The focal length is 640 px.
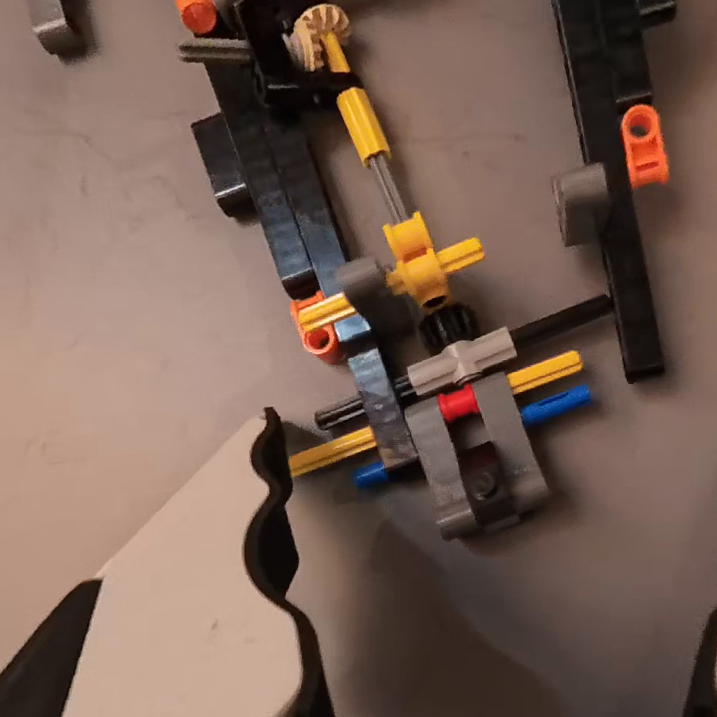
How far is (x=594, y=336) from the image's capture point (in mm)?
146

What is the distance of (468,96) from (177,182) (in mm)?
73

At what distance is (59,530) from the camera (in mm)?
163

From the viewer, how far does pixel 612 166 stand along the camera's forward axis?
0.447 feet

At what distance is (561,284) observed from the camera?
5.95 inches

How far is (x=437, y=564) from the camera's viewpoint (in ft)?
0.46

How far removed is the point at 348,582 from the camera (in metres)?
0.14

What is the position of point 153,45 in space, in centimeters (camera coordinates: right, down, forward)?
(-4.5, -7.3, 18.8)

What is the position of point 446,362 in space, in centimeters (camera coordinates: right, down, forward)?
(2.1, 0.1, 14.2)

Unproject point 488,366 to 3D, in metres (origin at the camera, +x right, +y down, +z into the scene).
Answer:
(0.030, 0.002, 0.142)

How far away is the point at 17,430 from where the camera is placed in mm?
171

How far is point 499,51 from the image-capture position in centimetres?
16.9

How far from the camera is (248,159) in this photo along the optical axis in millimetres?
166
